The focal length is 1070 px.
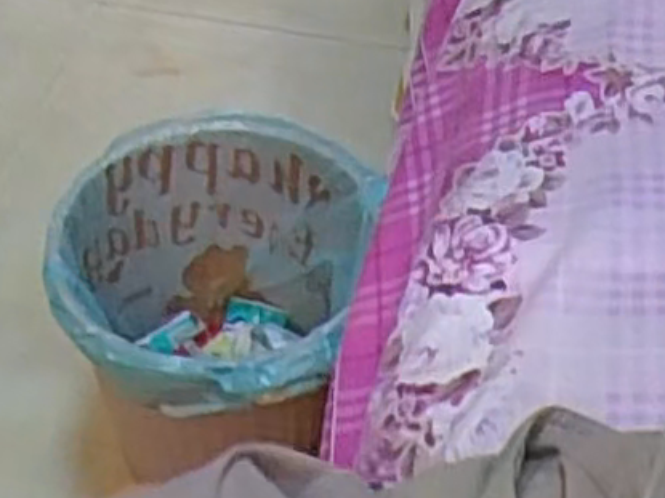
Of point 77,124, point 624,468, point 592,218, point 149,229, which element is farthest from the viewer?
point 77,124

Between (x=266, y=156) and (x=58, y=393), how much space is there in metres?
0.30

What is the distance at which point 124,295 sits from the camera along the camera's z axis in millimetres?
963

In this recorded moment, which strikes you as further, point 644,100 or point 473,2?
point 473,2

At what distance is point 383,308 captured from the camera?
68.3 centimetres

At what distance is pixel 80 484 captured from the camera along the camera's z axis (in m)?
0.92

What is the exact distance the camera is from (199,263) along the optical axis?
984mm

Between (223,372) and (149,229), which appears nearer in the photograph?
(223,372)

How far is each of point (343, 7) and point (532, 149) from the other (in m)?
0.81

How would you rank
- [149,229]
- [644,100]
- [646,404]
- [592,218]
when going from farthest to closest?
[149,229]
[644,100]
[592,218]
[646,404]

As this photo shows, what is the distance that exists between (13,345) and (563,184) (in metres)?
0.63

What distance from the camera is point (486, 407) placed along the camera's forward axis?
0.52 m

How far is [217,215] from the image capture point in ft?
3.10

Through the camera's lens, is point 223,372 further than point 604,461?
Yes

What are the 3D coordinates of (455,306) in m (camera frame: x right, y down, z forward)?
(0.067, 0.031, 0.577)

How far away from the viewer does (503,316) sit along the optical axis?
562 mm

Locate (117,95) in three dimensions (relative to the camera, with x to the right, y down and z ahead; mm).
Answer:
(-260, -187, 1311)

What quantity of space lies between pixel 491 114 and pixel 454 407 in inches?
8.93

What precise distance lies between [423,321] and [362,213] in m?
0.26

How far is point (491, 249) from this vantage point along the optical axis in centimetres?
59.6

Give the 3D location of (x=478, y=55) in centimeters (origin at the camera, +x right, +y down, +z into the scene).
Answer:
(10.1, -13.4, 73.5)

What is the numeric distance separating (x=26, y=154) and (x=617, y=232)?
84.8 centimetres

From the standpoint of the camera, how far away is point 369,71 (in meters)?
1.39
